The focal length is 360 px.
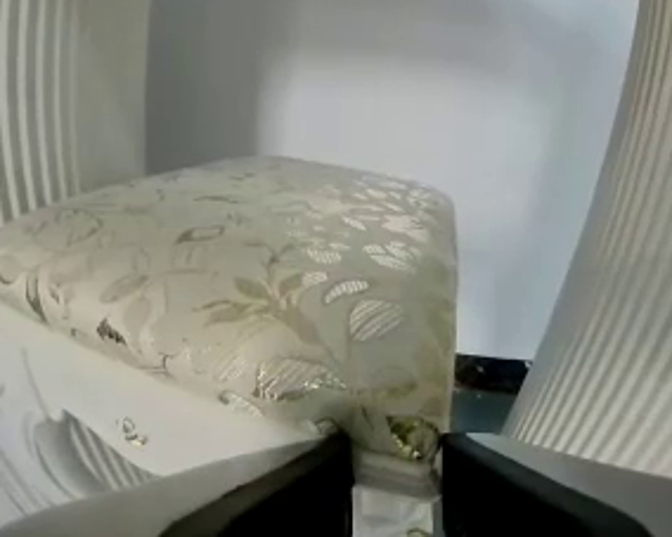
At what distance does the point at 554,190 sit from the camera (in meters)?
0.481

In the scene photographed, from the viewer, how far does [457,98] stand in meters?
0.463

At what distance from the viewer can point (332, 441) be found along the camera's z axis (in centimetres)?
9.0

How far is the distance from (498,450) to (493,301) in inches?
21.83

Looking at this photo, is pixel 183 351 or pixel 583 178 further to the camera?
pixel 583 178

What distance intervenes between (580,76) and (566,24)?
0.261ft

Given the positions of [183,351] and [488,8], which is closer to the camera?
[183,351]

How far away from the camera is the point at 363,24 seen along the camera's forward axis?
433mm

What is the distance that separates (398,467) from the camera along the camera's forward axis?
0.290 feet

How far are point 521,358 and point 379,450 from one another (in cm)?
63.1

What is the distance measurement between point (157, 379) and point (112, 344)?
0.021 m

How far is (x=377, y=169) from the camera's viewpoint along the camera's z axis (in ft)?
1.690

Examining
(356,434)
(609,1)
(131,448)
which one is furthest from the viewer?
(609,1)

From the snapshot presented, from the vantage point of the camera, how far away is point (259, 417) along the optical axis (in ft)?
0.333

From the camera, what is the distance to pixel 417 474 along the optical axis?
0.088m

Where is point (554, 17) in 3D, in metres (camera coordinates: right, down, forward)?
(0.300, -0.361, 0.385)

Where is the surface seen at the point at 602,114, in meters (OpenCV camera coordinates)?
(0.390, -0.232, 0.417)

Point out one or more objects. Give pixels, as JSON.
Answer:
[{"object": "cushion", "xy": [242, 287]}]
